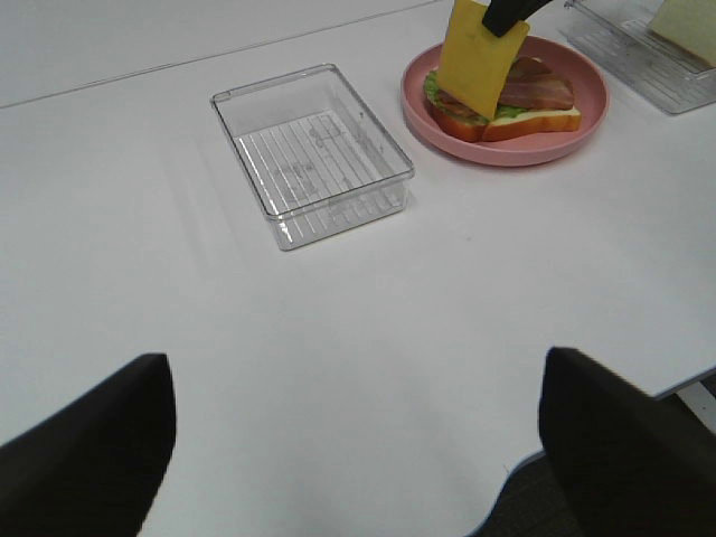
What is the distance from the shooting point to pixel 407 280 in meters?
0.452

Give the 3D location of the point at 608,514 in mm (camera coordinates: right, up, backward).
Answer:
(43, -46, -95)

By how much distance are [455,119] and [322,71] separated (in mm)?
147

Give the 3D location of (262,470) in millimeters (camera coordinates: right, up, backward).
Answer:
(-60, -144, -355)

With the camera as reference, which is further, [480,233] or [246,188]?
[246,188]

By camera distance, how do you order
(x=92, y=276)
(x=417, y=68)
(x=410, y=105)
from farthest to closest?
(x=417, y=68), (x=410, y=105), (x=92, y=276)

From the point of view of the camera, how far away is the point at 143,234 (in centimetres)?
49.6

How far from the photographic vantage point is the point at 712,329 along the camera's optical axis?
16.22 inches

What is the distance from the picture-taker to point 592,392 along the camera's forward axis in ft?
0.323

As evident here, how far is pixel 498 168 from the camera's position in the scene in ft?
1.764

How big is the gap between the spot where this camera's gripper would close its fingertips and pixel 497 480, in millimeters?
268

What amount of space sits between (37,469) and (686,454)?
0.290 feet

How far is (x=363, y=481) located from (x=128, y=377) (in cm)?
27.9

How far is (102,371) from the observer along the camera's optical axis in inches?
15.98

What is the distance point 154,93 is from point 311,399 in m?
0.433

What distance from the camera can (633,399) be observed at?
0.094 metres

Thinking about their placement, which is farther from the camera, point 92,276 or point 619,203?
point 619,203

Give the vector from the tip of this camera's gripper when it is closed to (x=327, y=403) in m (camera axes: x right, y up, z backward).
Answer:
(-0.020, -0.078, -0.263)

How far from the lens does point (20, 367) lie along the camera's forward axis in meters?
0.411

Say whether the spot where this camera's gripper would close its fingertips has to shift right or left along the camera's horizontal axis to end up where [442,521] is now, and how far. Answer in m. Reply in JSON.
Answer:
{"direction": "right", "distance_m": 0.051}

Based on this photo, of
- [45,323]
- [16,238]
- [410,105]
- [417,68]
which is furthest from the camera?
[417,68]

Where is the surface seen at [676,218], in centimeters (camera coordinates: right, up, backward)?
(28.0, 2.3, -48.7)

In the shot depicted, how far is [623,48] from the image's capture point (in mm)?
610

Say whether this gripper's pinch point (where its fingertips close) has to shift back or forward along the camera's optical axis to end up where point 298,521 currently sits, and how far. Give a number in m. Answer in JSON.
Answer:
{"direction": "forward", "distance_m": 0.213}

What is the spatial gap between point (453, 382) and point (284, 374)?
0.396 ft

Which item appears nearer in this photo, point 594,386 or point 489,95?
point 594,386

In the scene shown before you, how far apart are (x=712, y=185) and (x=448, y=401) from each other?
33.7 centimetres
